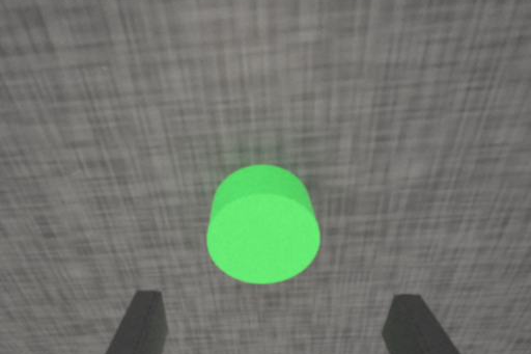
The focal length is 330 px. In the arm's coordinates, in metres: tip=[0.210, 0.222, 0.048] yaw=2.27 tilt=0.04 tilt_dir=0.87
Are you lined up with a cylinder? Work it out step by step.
Cylinder: at (262, 225)
Going straight down, the gripper lands at: (269, 244)
Error right in the picture ≈ -0.003 m
Error up in the picture ≈ 0.010 m
Picture right, in the arm's axes = (cos(yaw), sin(yaw)) = (cos(2.27), sin(2.27)) = (-0.644, 0.765)
Picture up, in the arm's axes = (-sin(yaw), cos(yaw)) = (-0.765, -0.644)
Move = error right × picture right + error up × picture up = -0.003 × (-0.644, 0.765) + 0.010 × (-0.765, -0.644) = (-0.006, -0.009) m
New position = tip + move = (0.210, 0.222) + (-0.006, -0.009) = (0.204, 0.213) m
Length of the move = √((-0.006)² + (-0.009)²) = 0.011 m
Lined up (within 0.02 m)? 0.011 < 0.02, so yes
